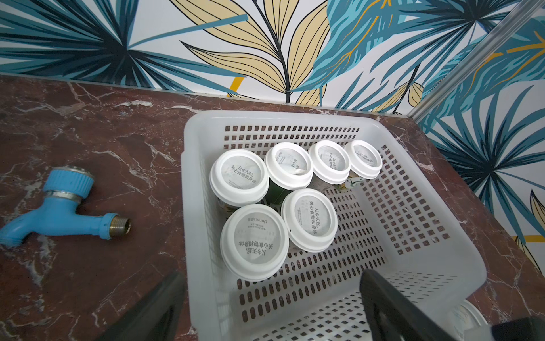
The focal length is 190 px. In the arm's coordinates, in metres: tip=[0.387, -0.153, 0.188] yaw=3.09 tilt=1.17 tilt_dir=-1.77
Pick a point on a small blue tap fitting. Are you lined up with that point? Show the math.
Small blue tap fitting: at (55, 219)
Going straight down, the gripper lands at: (223, 309)
Error right in the image ≈ -0.189 m
Error up in the image ≈ 0.068 m
Image right, in the arm's axes = (cos(yaw), sin(yaw)) = (cos(3.09), sin(3.09)) = (-0.999, 0.052)
Image up, in the arm's axes = (-sin(yaw), cos(yaw)) = (-0.052, -0.999)
Move = error right * image right + error up * image up = -0.189 * (-0.999, 0.052) + 0.068 * (-0.052, -0.999) = (0.185, -0.078) m
New position = tip + move = (0.387, -0.153) + (0.185, -0.078) = (0.572, -0.231) m
Distance to move = sqrt(0.185^2 + (-0.078)^2) = 0.201 m
Lined up (within 0.02 m)? 0.201 >= 0.02, so no
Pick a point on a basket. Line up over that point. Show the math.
Basket: at (402, 236)
Going straight down, the gripper lands at: (223, 309)
Error right in the image ≈ 0.276 m
Error up in the image ≈ 0.099 m
Image right, in the arm's axes = (cos(yaw), sin(yaw)) = (cos(3.09), sin(3.09)) = (-0.999, 0.052)
Image up, in the arm's axes = (-sin(yaw), cos(yaw)) = (-0.052, -0.999)
Move = error right * image right + error up * image up = 0.276 * (-0.999, 0.052) + 0.099 * (-0.052, -0.999) = (-0.281, -0.085) m
New position = tip + move = (0.387, -0.153) + (-0.281, -0.085) = (0.106, -0.238) m
Distance to move = sqrt((-0.281)^2 + (-0.085)^2) = 0.294 m
Lined up before the move (within 0.02 m)? 0.294 >= 0.02, so no
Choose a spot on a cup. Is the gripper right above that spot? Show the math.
Cup: at (254, 242)
Going straight down, the gripper lands at: (223, 309)
Error right in the image ≈ 0.013 m
Error up in the image ≈ 0.049 m
Image right, in the arm's axes = (cos(yaw), sin(yaw)) = (cos(3.09), sin(3.09)) = (-0.999, 0.052)
Image up, in the arm's axes = (-sin(yaw), cos(yaw)) = (-0.052, -0.999)
Move = error right * image right + error up * image up = 0.013 * (-0.999, 0.052) + 0.049 * (-0.052, -0.999) = (-0.016, -0.048) m
New position = tip + move = (0.387, -0.153) + (-0.016, -0.048) = (0.371, -0.201) m
Distance to move = sqrt((-0.016)^2 + (-0.048)^2) = 0.051 m
Lined up (within 0.02 m)? 0.051 >= 0.02, so no
